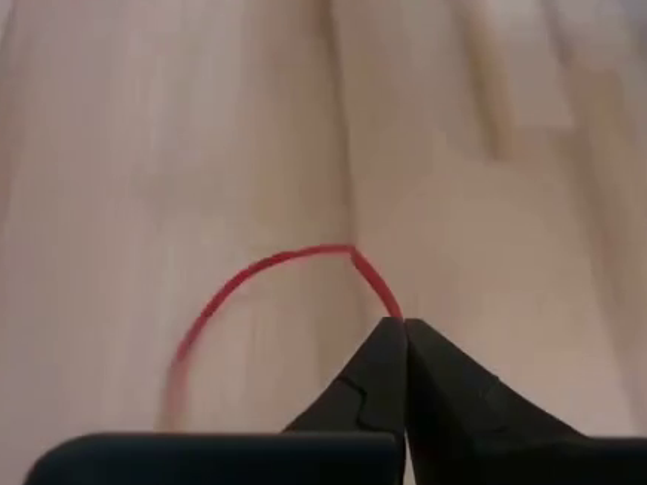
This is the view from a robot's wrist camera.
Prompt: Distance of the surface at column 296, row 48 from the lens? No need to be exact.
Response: Somewhere near 23 centimeters.

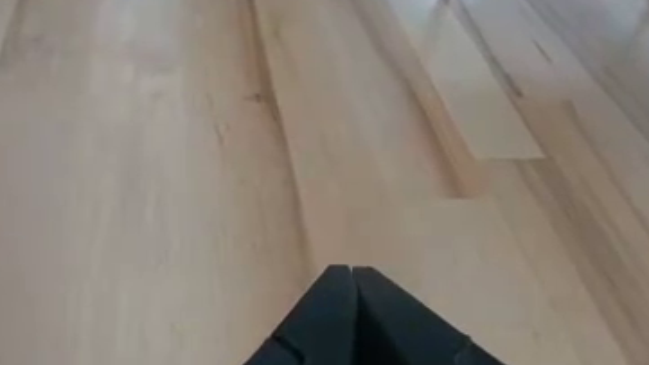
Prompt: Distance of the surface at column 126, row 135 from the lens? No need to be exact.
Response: Somewhere near 26 centimeters.

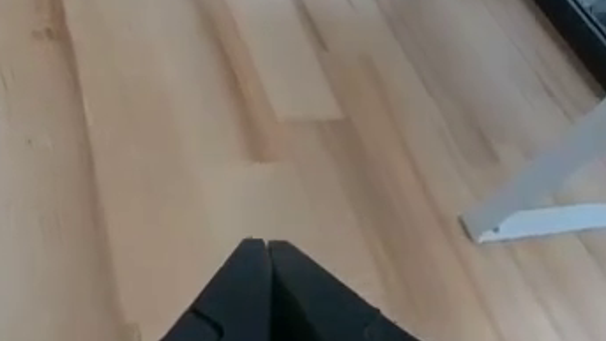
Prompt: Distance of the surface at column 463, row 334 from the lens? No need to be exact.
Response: Somewhere near 26 centimeters.

